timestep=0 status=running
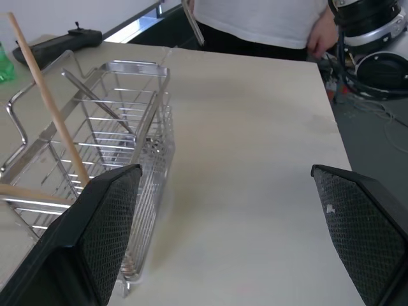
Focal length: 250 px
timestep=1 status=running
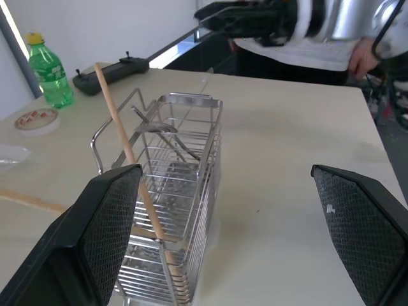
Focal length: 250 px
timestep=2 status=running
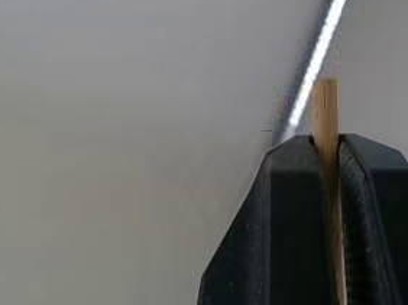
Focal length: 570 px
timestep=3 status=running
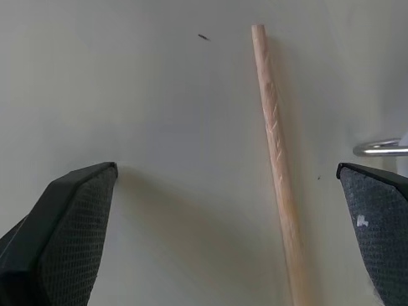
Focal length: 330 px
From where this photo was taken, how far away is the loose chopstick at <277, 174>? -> 0.122 m
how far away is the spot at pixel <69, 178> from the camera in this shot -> 0.077 m
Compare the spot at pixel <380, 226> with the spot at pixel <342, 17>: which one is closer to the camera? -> The spot at pixel <380, 226>
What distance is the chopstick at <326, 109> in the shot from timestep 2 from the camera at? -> 0.104 m
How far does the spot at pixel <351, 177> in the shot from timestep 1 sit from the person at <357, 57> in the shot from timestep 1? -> 0.973 m
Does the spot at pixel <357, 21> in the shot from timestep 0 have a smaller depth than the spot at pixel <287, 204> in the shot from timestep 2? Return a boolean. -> False
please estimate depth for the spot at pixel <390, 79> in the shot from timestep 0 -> 0.274 m
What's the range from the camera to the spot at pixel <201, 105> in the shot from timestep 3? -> 0.117 m
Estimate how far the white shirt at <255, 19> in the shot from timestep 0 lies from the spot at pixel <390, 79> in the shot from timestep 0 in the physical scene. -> 0.561 m
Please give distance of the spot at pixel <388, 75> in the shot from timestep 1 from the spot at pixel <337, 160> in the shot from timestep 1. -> 0.180 m
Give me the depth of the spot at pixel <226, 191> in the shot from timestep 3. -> 0.117 m
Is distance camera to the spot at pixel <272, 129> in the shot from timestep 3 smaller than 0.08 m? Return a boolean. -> False
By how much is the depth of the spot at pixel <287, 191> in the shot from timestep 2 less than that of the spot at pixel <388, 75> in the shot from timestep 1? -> 0.205 m
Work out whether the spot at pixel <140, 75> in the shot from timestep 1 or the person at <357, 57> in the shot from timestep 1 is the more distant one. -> The person at <357, 57> in the shot from timestep 1
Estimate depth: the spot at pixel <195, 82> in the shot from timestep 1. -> 0.701 m
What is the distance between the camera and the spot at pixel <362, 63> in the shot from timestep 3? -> 0.133 m
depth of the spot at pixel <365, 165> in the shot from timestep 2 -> 0.079 m
